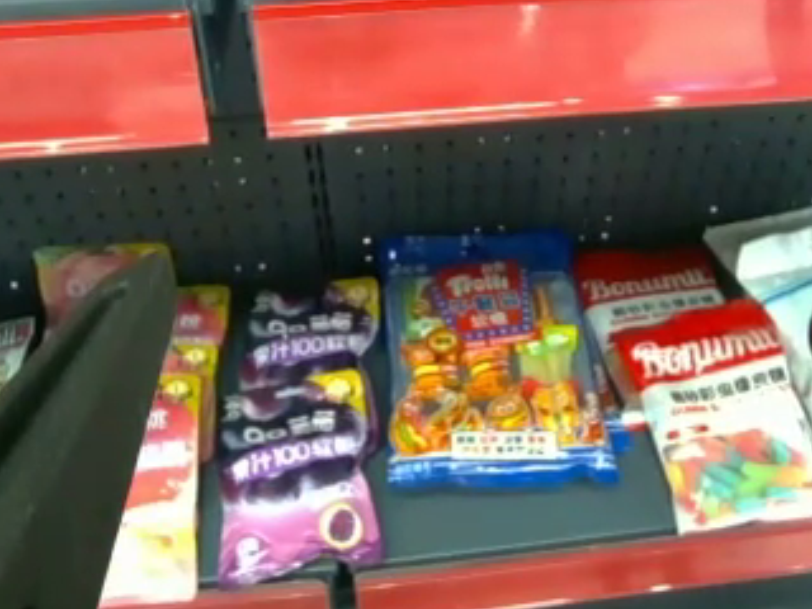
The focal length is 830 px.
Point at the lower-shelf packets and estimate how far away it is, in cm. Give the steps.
Location: (493, 361)
Edges: (391, 363), (592, 358)
Apparent span = sqrt((592 - 391)^2 + (363 - 358)^2) = 201 px
True span: about 15.7 cm
Distance from the camera = focal length * true span / apparent span = 830 * 15.7 / 201 = 64.8 cm
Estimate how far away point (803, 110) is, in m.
0.714
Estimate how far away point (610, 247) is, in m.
0.781
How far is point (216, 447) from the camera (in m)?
0.633
